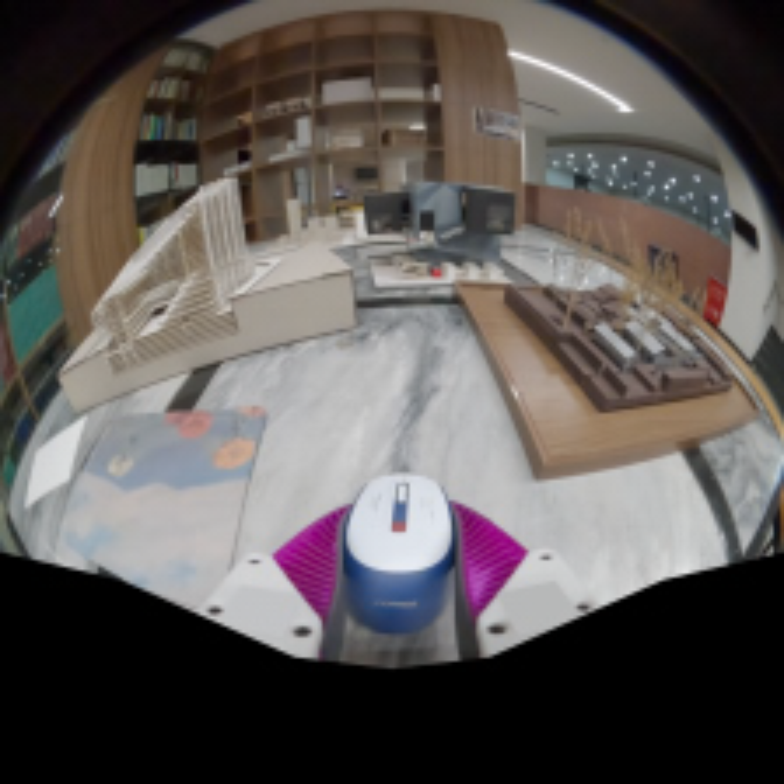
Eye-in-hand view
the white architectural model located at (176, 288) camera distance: 397 millimetres
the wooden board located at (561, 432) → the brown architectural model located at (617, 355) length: 150 millimetres
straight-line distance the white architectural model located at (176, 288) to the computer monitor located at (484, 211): 565 millimetres
